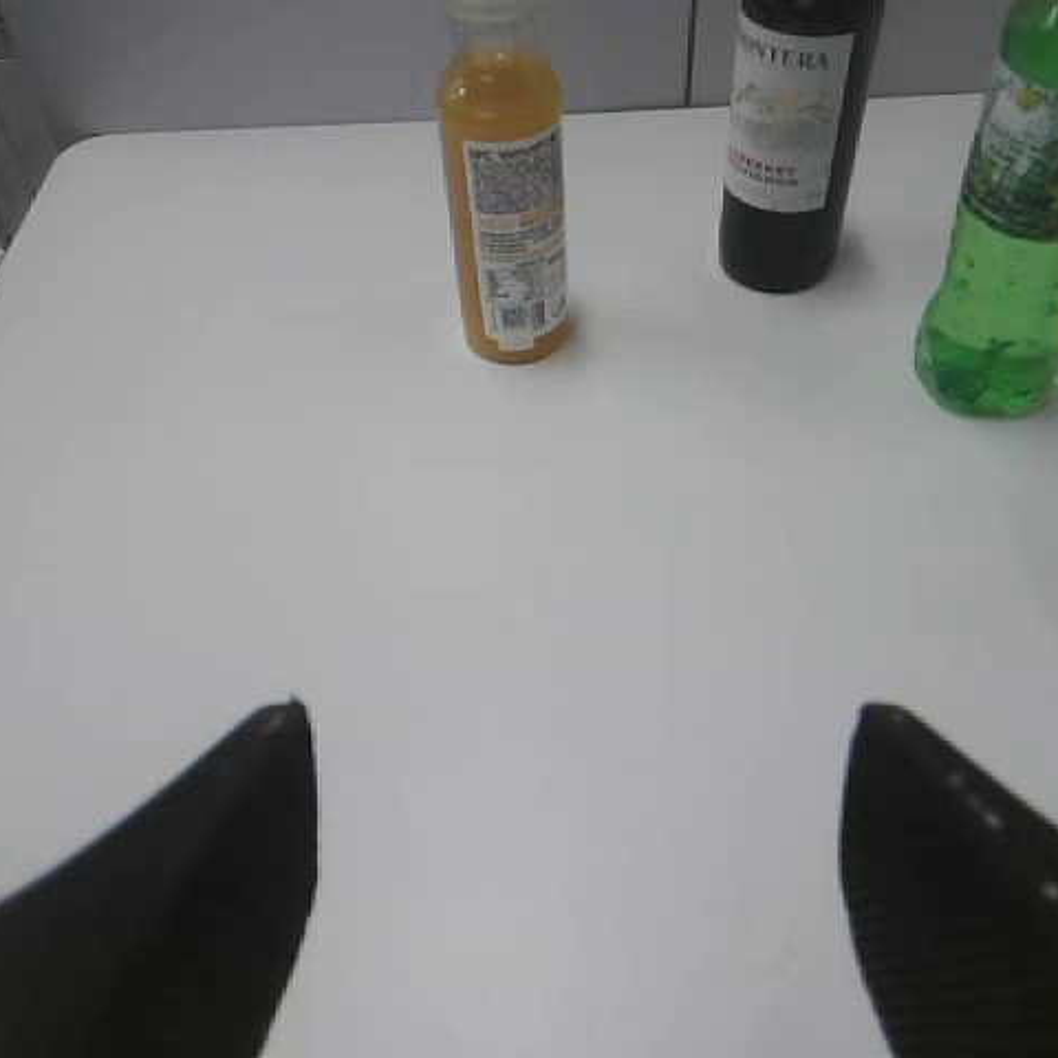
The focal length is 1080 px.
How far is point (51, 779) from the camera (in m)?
0.382
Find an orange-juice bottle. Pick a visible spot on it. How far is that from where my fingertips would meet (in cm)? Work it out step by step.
Where the fingertips would meet: pixel (577, 791), depth ≈ 12.0 cm
Orange-juice bottle: pixel (499, 93), depth ≈ 43.8 cm
Ahead = object depth - fingertip depth = 43.8 - 12.0 = 31.8 cm
Right of the fingertips ≈ -2.6 cm
Down from the fingertips ≈ -19.6 cm
Total distance = sqrt(ahead^2 + right^2 + down^2) = sqrt(31.8^2 + (-2.6)^2 + (-19.6)^2) = 37.4 cm
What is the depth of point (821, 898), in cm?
35.4
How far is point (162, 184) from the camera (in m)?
0.645
